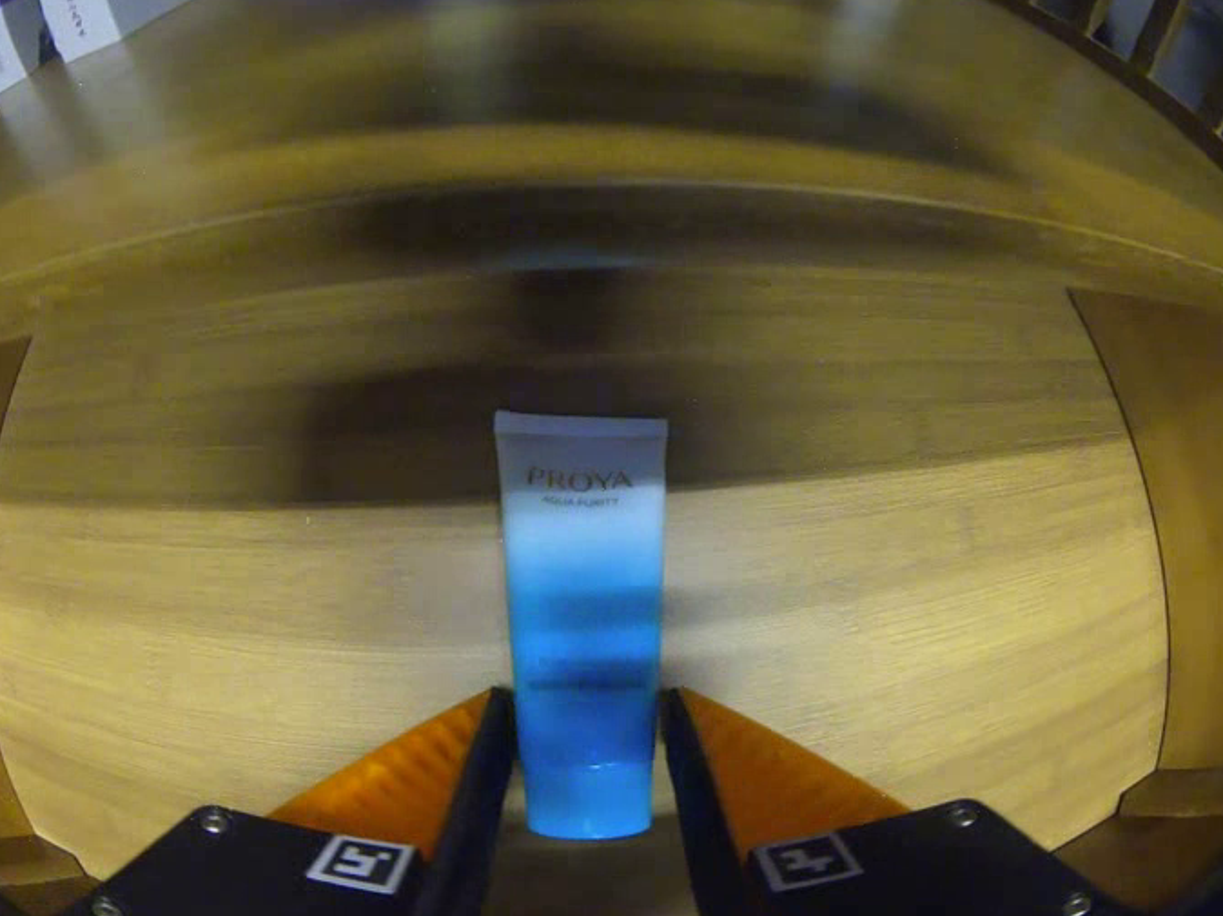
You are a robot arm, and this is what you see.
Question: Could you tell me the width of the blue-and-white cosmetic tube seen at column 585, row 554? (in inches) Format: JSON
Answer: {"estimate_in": 1.5}

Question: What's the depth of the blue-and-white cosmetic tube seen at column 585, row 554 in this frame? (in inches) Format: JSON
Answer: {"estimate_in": 5.7}

